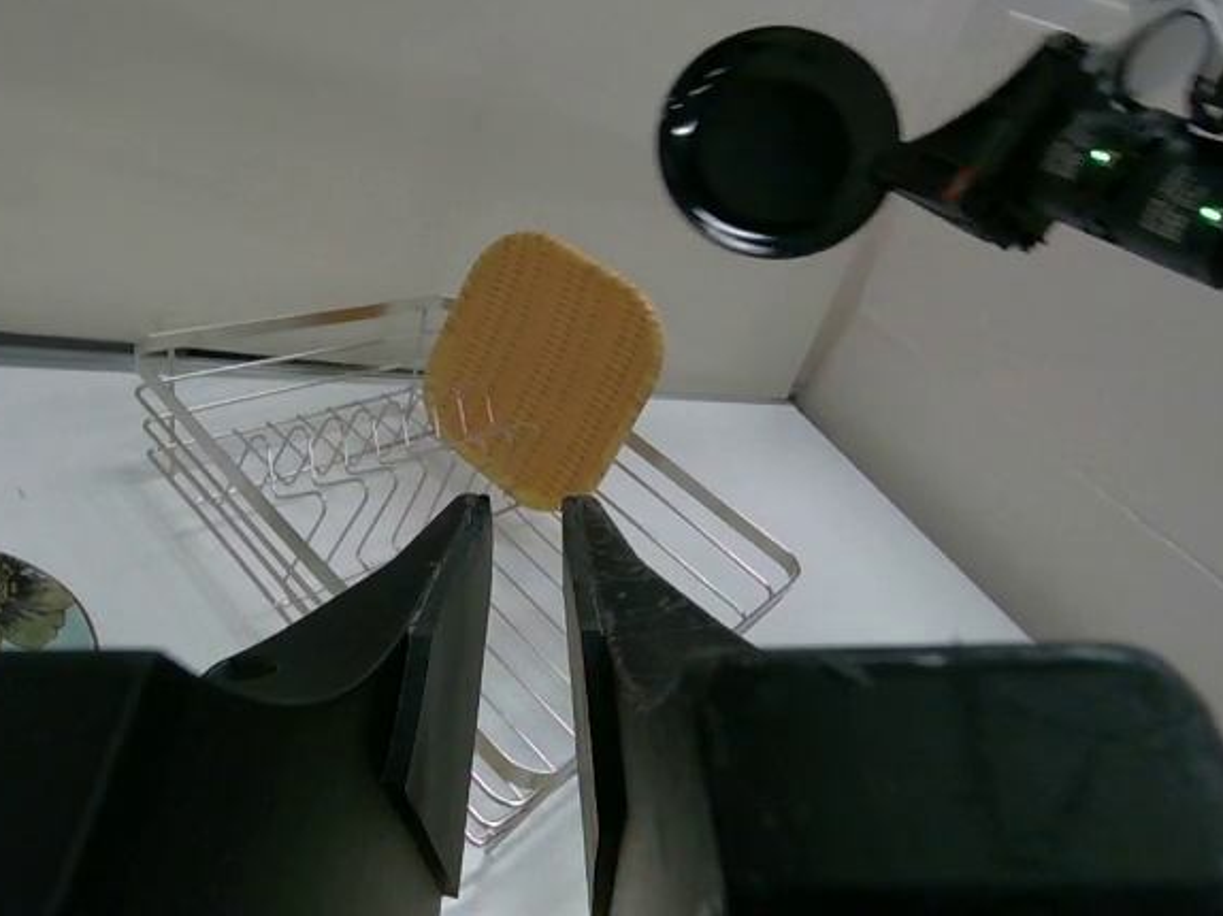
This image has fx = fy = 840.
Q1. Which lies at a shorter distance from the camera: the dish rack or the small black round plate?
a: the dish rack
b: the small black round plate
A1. b

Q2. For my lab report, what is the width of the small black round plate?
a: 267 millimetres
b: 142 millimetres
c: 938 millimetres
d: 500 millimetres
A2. b

